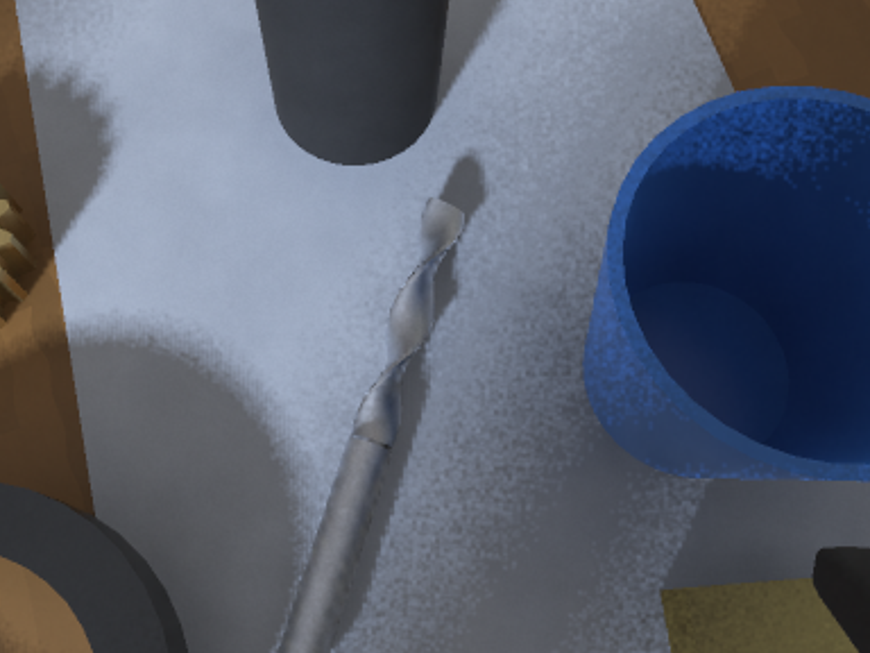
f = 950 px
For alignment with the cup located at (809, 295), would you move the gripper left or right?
The answer is right.

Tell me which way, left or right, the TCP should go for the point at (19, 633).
It's left for the point at (19, 633).

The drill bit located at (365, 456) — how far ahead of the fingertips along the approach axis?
11.9 centimeters from the fingertips.

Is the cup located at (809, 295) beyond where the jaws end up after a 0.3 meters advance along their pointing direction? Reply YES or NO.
NO.

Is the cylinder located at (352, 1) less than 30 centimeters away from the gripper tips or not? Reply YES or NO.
YES.

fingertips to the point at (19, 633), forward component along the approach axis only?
10.9 centimeters more.

